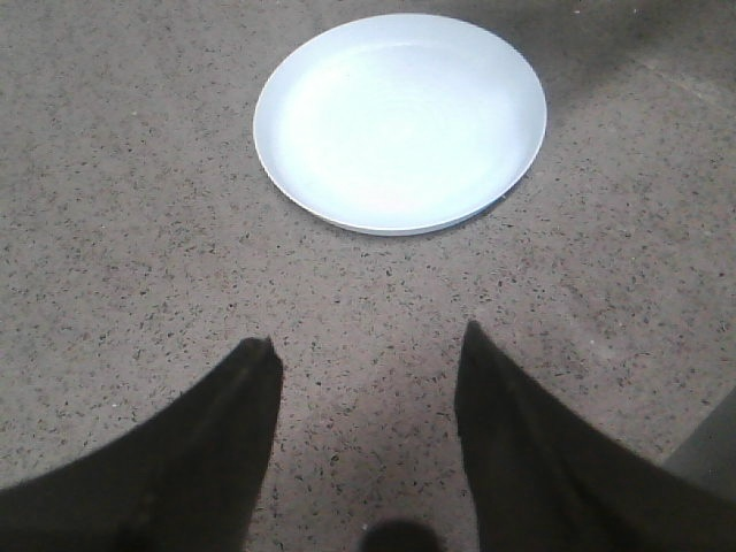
From the viewpoint of this photo, the point at (225, 85) is 41.3 cm away.
From the viewpoint of this photo, the point at (649, 384) is 27.4 cm away.
From the viewpoint of this photo, the point at (649, 428) is 26.4 cm away.
From the viewpoint of this photo, the point at (242, 297) is 31.9 cm away.
From the viewpoint of this photo, the point at (13, 262) is 34.6 cm away.
